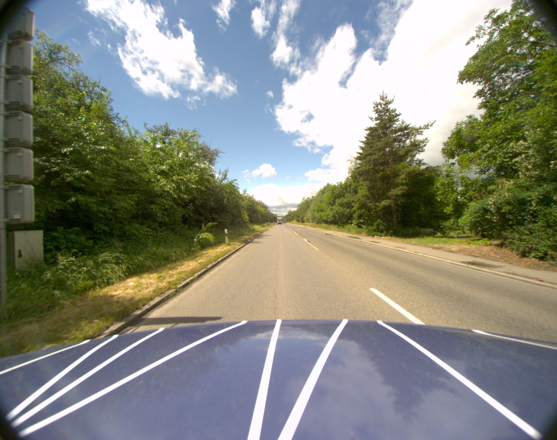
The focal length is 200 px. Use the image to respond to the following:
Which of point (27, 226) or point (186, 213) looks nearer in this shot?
point (27, 226)

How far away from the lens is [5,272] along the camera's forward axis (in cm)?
486

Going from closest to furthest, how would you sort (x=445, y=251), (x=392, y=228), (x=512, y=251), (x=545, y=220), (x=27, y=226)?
(x=27, y=226) < (x=545, y=220) < (x=512, y=251) < (x=445, y=251) < (x=392, y=228)

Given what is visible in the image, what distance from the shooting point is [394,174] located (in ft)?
61.2

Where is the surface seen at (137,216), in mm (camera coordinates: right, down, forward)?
(-7475, -319, 10314)

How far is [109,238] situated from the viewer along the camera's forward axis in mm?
8017

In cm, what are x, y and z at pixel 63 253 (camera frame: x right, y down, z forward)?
(-676, 98, 613)

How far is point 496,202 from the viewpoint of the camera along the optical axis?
765cm

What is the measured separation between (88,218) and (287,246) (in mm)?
9507

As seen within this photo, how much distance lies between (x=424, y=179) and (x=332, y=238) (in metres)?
10.1

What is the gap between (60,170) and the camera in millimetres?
5574

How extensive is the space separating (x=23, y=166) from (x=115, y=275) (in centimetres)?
324

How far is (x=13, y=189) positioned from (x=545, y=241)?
504 inches

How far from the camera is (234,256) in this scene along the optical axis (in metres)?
9.49

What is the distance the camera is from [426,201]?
19.1m

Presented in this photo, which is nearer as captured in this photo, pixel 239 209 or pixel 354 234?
pixel 354 234

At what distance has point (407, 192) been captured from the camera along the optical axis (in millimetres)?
18732

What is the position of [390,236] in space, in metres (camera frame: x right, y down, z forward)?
(9.40, 1.22, 16.55)

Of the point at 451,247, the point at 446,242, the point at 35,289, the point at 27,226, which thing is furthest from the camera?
the point at 446,242

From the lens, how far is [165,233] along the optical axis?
12.9 meters

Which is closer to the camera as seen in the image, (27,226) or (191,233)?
(27,226)

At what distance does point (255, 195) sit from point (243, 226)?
75.8ft

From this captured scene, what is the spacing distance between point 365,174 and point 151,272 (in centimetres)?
1690
